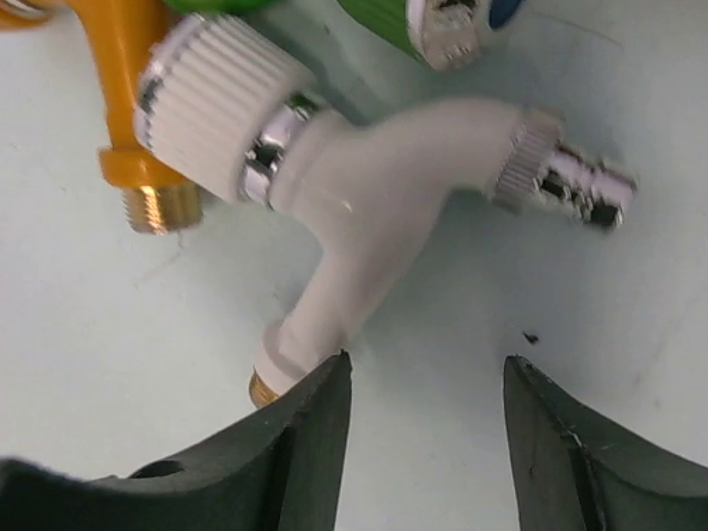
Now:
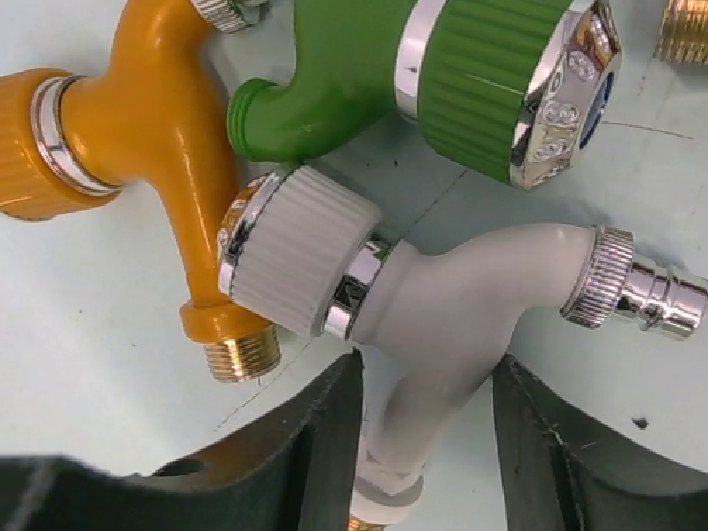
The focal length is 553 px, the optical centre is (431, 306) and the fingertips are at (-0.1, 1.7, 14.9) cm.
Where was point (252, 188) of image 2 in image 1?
[170, 29]
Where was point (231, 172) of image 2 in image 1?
[159, 12]
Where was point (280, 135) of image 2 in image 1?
out of view
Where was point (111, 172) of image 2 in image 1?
out of view
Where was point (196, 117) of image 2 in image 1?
out of view
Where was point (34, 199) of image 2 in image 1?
out of view
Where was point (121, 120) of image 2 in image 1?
out of view
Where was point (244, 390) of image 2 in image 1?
[163, 248]
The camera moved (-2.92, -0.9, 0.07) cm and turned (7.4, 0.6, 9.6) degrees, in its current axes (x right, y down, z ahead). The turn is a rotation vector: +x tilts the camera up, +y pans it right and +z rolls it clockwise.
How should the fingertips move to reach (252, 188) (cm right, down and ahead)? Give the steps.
In image 1: (170, 29)
Lens distortion: small
With the camera's turn undone = (170, 29) rotated by (-7.4, -0.6, -9.6) degrees = (141, 157)
Parallax in x = 141 − 252 = -111 px
Pixels from centre = 141 − 431 = -290 px
Depth = (focal length × move right − pixels from centre × move ahead) ÷ parallax = (553 × (-2.92) − (-290) × 0.07) ÷ (-111) = (-1614.76 − (-20.3)) ÷ (-111) = -1594.46 ÷ (-111) = 14.4 cm
Right of the camera = (x − centre x) × depth ÷ focal length = (252 − 431) × 14.4 ÷ 553 = -4.7 cm
Down from the camera = (y − centre y) × depth ÷ focal length = (188 − 306) × 14.4 ÷ 553 = -3.1 cm
Offset = (right, down, depth) − fingertips = (-4.7, -3.1, 14.4) − (-0.1, 1.7, 14.9) = (-4.6, -4.8, -0.5) cm
Is that point where the fingertips would close? no
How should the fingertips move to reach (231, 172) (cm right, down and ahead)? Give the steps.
In image 1: (159, 12)
Lens distortion: small
With the camera's turn undone = (159, 12) rotated by (-7.4, -0.6, -9.6) degrees = (129, 143)
Parallax in x = 129 − 231 = -102 px
Pixels from centre = 129 − 431 = -302 px
Depth = (focal length × move right − pixels from centre × move ahead) ÷ parallax = (553 × (-2.92) − (-302) × 0.07) ÷ (-102) = (-1614.76 − (-21.14)) ÷ (-102) = -1593.62 ÷ (-102) = 15.6 cm
Right of the camera = (x − centre x) × depth ÷ focal length = (231 − 431) × 15.6 ÷ 553 = -5.6 cm
Down from the camera = (y − centre y) × depth ÷ focal length = (172 − 306) × 15.6 ÷ 553 = -3.8 cm
Offset = (right, down, depth) − fingertips = (-5.6, -3.8, 15.6) − (-0.1, 1.7, 14.9) = (-5.5, -5.5, 0.7) cm
Is that point where the fingertips would close? no
